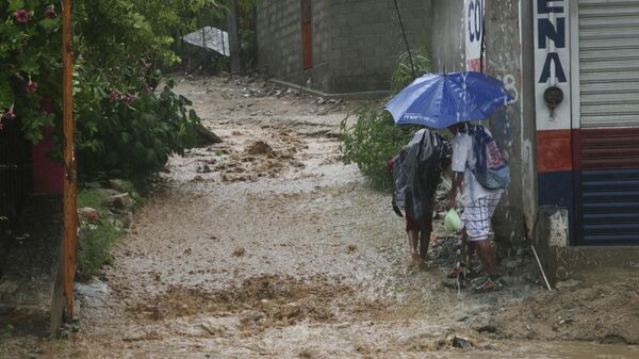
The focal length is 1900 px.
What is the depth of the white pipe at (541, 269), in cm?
1458.6
